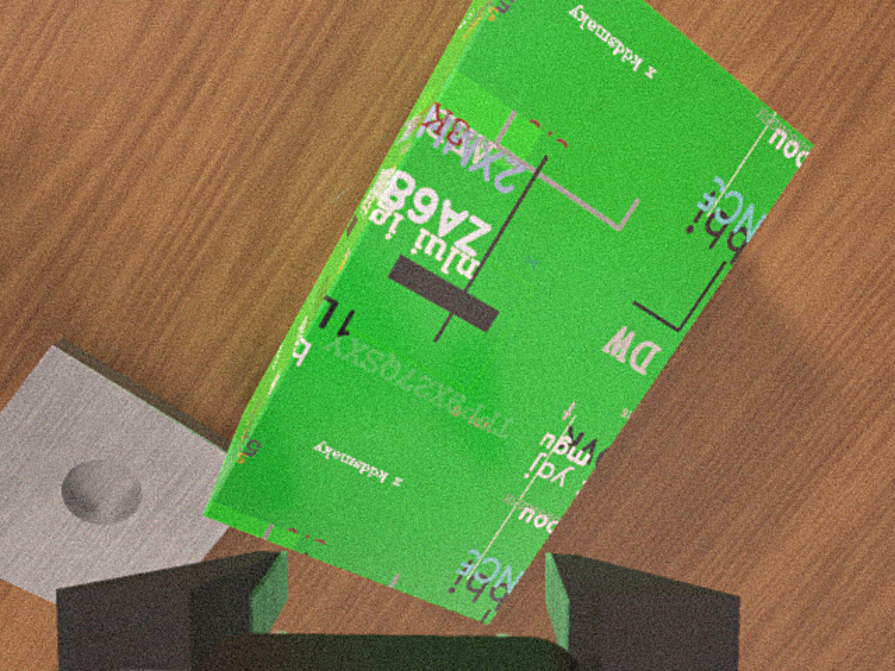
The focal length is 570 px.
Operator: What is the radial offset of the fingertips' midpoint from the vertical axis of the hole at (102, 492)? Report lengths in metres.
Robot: About 0.11m
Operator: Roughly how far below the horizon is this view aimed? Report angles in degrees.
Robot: About 71 degrees
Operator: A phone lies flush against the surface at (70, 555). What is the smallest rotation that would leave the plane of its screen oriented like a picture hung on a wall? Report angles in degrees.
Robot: About 90 degrees
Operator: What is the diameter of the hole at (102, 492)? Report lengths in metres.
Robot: About 0.03m
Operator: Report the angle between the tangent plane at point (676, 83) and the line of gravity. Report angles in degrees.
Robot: About 90 degrees
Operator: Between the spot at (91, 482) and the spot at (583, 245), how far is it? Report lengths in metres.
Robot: About 0.20m
